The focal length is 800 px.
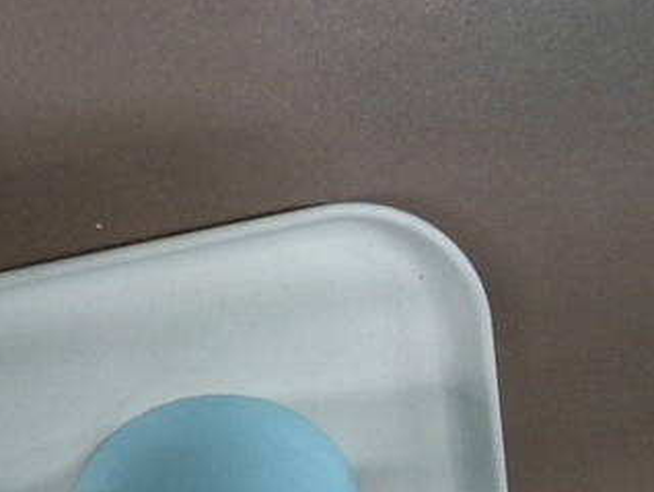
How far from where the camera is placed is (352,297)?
0.192 metres

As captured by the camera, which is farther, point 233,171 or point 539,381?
point 539,381

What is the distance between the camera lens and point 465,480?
0.684ft

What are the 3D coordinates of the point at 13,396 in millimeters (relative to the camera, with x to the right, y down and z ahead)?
(-75, 36, 181)

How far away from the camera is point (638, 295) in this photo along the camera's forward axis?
209 mm

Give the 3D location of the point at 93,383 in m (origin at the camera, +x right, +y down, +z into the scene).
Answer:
(-0.056, 0.033, 0.185)

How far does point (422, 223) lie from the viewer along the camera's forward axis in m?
0.186

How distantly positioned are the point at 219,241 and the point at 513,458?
9.8 centimetres

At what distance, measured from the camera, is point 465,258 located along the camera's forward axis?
0.192 metres

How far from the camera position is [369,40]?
182 mm

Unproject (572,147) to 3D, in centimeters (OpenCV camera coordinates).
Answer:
(5.7, -2.3, 19.7)

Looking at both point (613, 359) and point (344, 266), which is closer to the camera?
point (344, 266)

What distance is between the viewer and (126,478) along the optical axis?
17.0cm

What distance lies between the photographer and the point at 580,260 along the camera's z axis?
20.4 cm

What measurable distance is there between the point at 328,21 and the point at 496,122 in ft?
0.150

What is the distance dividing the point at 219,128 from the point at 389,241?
0.048 m

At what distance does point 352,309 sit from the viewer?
193 millimetres

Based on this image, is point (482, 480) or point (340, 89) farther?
point (482, 480)

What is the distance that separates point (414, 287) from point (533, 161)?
0.133ft

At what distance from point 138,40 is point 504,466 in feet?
0.462

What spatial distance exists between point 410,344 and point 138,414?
6.8cm
